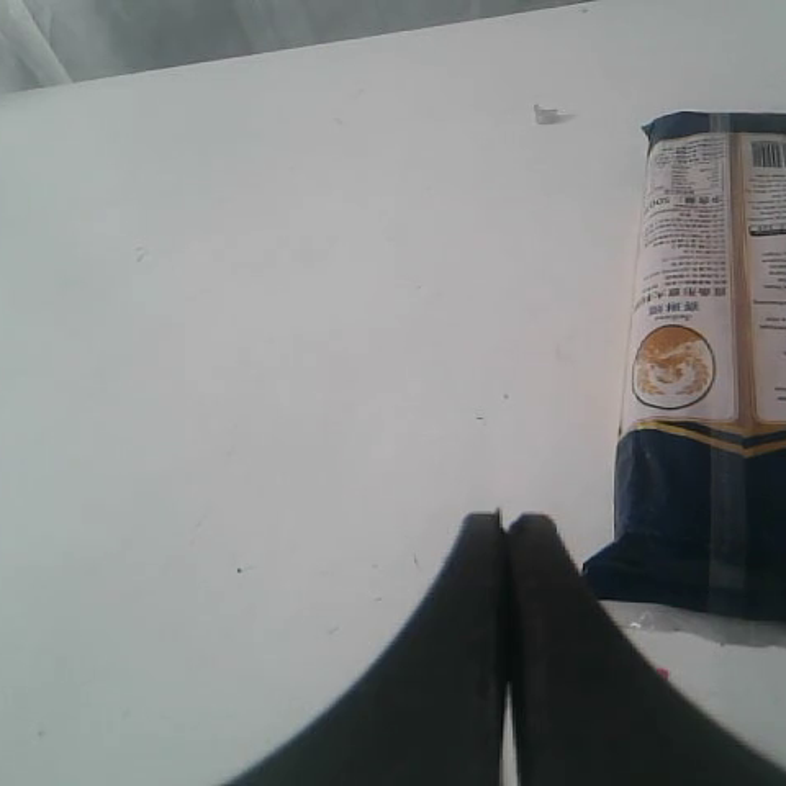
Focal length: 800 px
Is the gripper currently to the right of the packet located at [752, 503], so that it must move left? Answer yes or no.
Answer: no
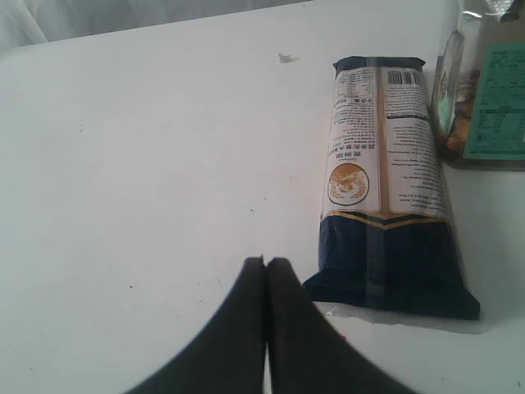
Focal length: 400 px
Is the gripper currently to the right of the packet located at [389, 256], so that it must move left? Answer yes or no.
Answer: no
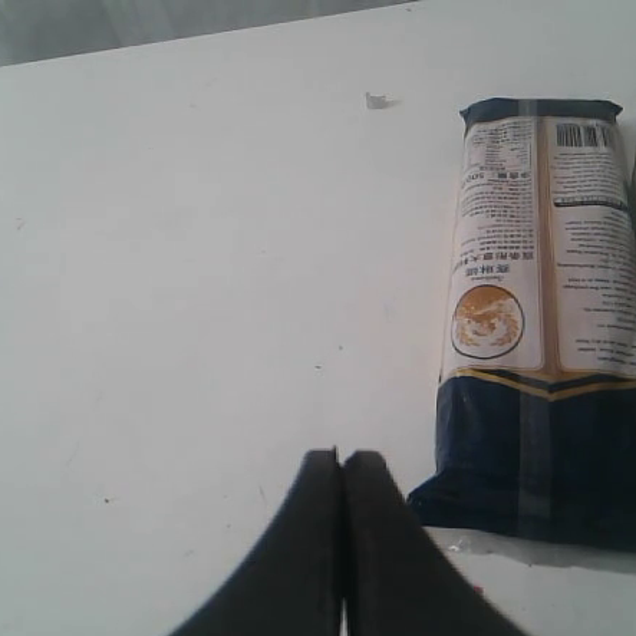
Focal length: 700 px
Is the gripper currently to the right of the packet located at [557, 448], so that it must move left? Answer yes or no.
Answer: no
